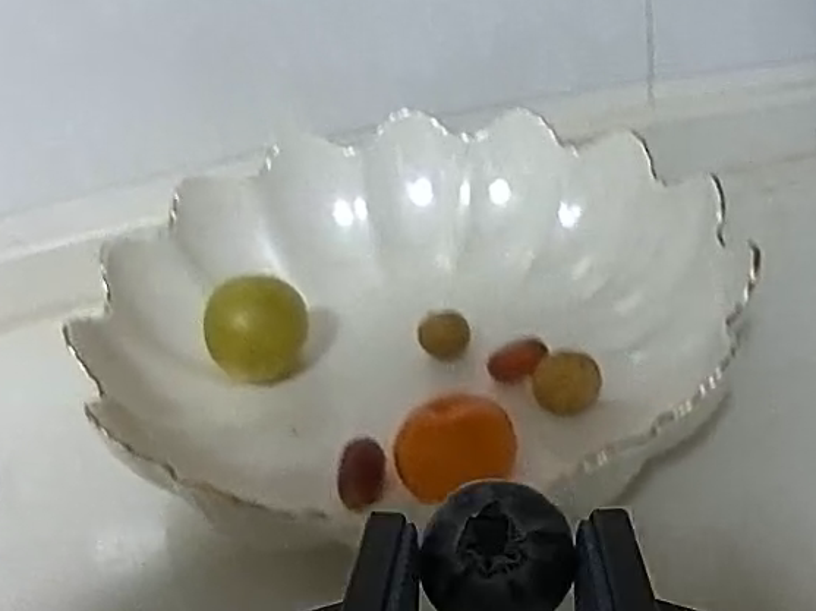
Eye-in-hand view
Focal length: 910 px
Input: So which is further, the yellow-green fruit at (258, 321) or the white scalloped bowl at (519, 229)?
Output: The white scalloped bowl, by depth.
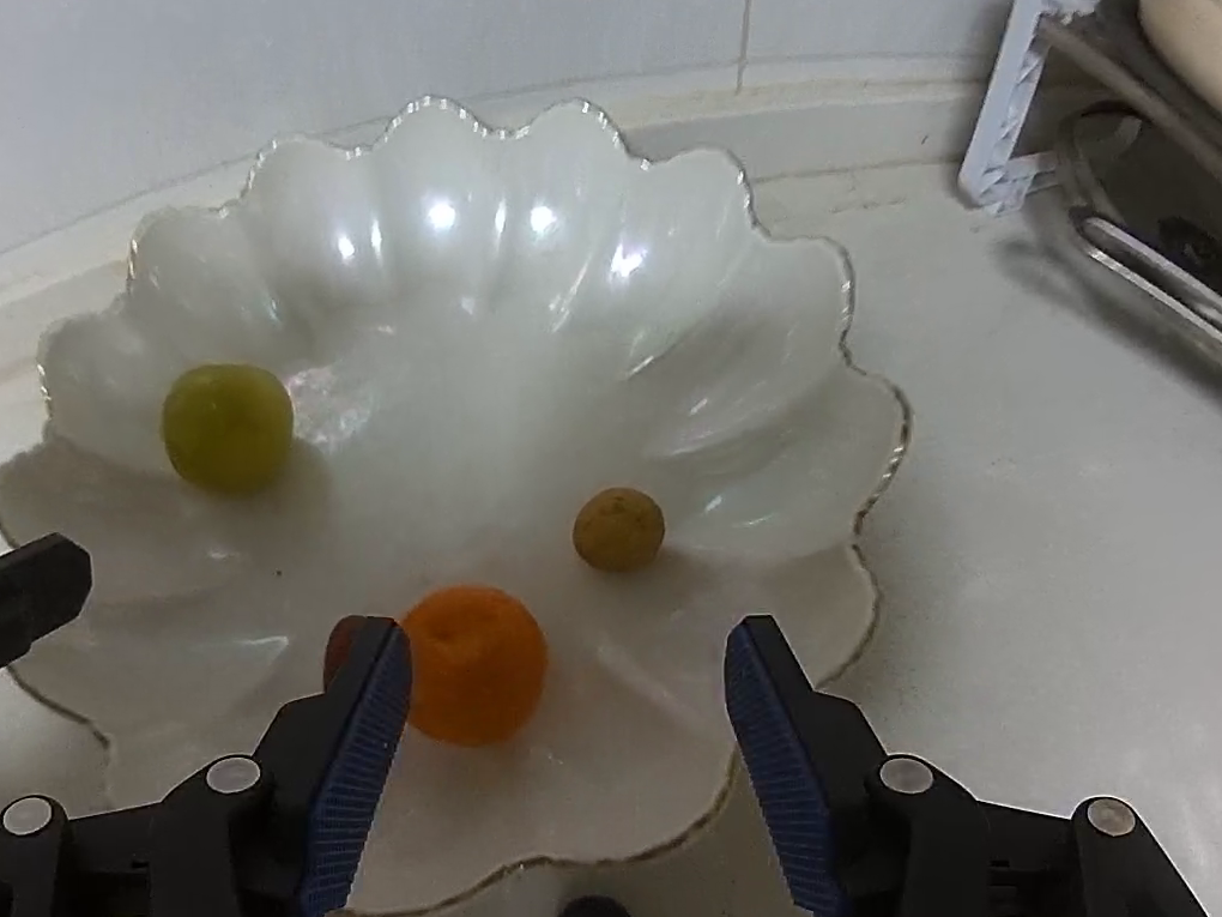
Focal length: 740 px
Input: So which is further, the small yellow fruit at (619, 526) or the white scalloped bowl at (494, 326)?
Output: The white scalloped bowl, by depth.
